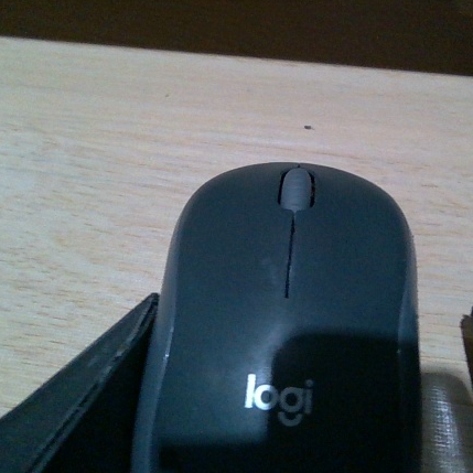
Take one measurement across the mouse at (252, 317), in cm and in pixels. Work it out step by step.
Physical size ≈ 5.1 cm
Endpoints: (158, 317), (417, 317)
Size in the image = 417 − 158 = 259 px
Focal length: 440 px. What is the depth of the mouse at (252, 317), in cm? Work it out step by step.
Depth = focal length × physical size / size in the image = 440 × 5.1 / 259 = 8.7 cm
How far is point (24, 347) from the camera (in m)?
0.109
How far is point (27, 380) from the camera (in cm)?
10.5
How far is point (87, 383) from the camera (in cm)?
7.0
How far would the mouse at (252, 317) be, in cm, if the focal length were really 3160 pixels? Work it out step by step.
Depth = focal length × physical size / size in the image = 3160 × 5.1 / 259 = 62.2 cm
